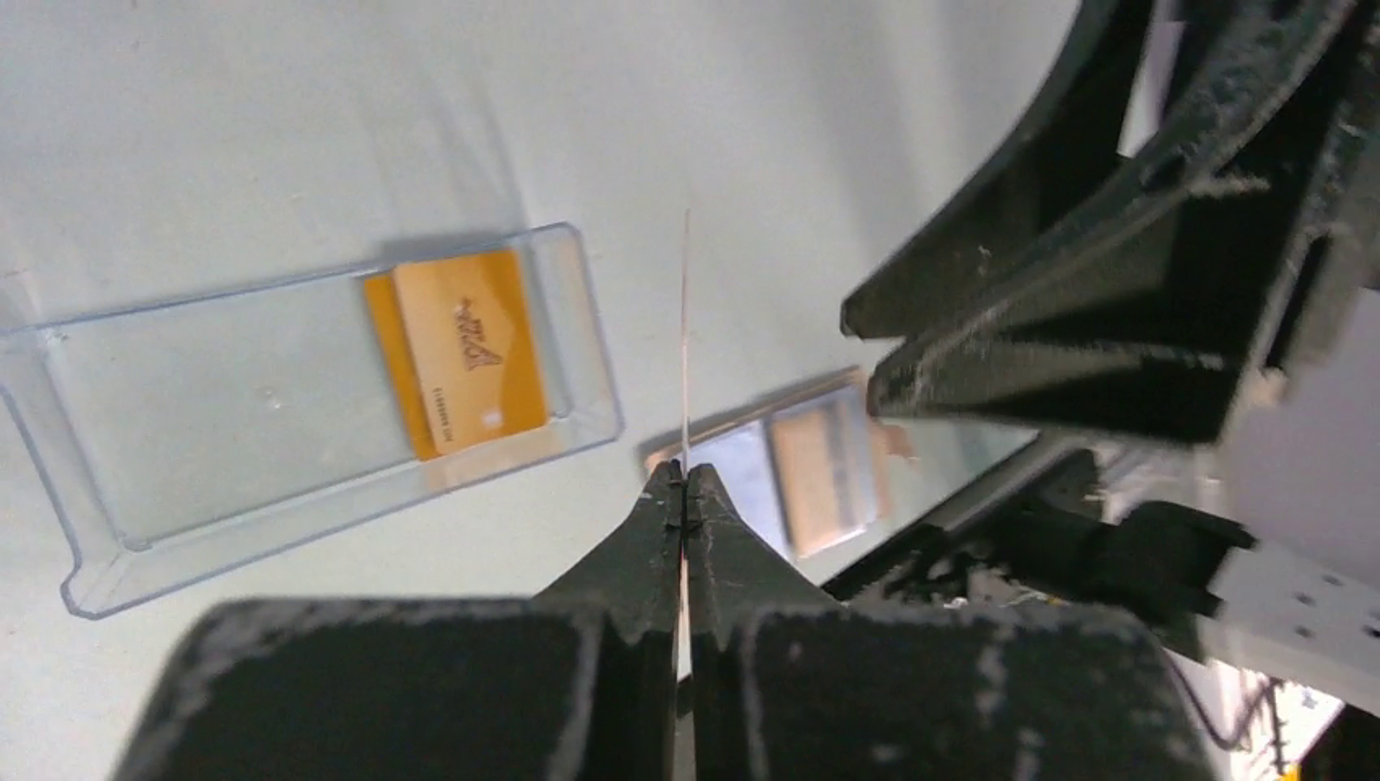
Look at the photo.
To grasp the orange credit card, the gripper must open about 7 cm.
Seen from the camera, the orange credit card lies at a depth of 32 cm.
